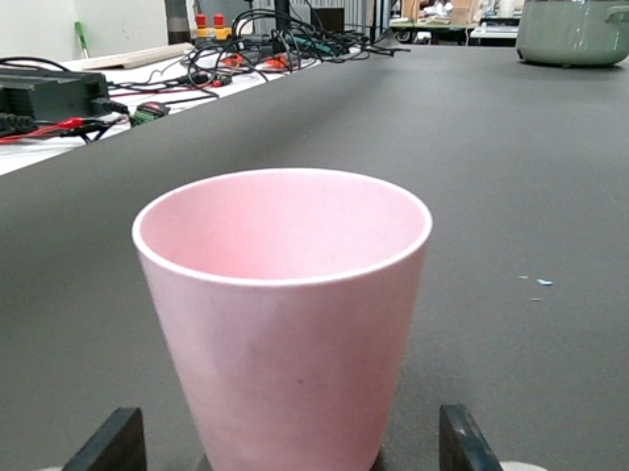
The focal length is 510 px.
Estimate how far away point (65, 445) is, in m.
0.167
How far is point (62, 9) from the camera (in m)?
2.557
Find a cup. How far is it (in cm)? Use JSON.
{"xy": [279, 346], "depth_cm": 10.9}
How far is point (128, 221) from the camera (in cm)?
33.9
